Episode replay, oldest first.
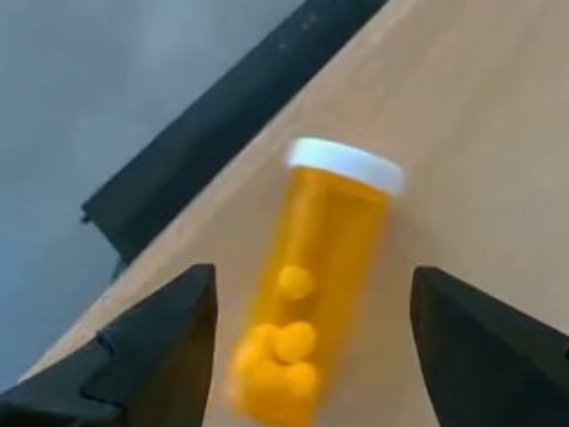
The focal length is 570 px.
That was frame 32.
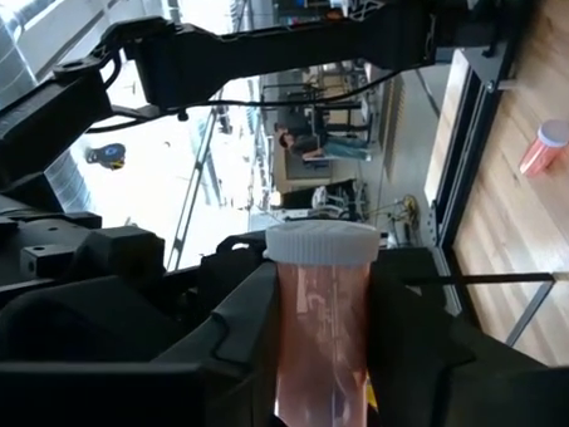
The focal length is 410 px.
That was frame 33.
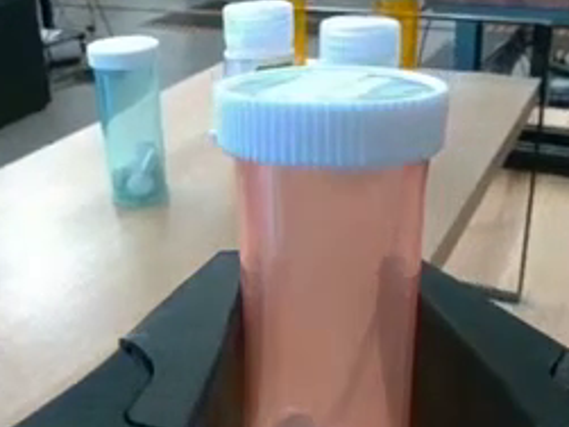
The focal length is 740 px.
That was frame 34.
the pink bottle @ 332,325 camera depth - 86 mm
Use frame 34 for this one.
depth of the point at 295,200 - 82 mm
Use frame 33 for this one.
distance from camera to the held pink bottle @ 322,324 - 89 mm
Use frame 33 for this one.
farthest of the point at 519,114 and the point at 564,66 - The point at 519,114
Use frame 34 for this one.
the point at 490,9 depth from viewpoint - 1588 mm
